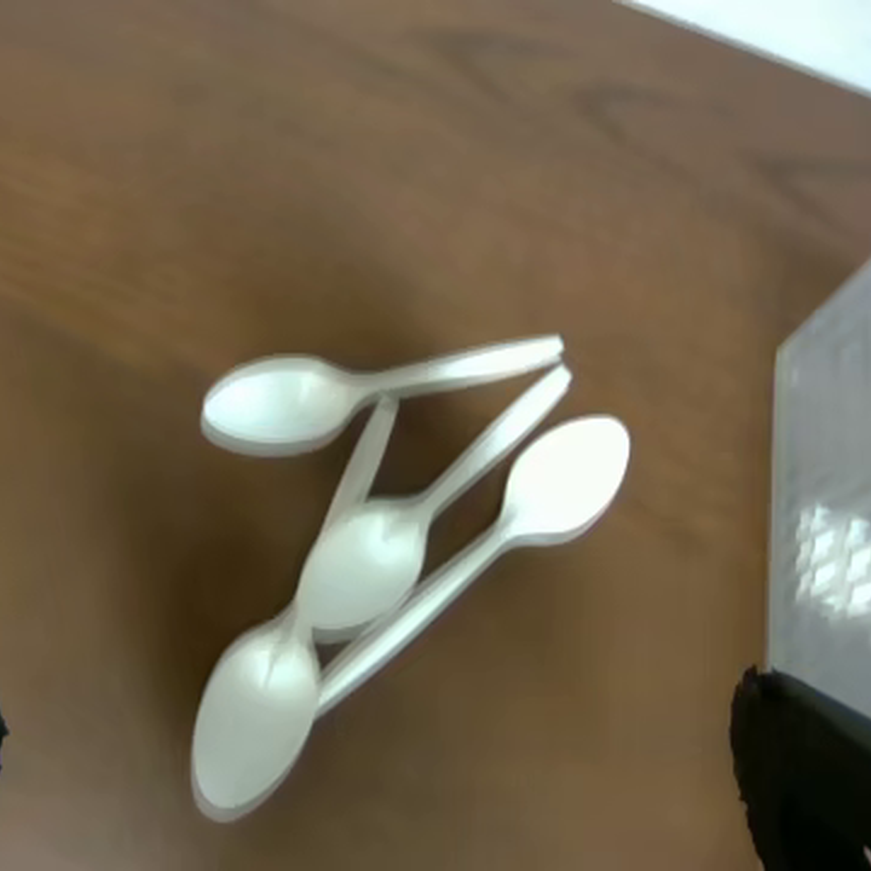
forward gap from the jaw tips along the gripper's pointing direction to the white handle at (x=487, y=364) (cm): 26.0
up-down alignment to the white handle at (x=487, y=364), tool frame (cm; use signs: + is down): +5.3
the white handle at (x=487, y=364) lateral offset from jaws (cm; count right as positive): +6.0
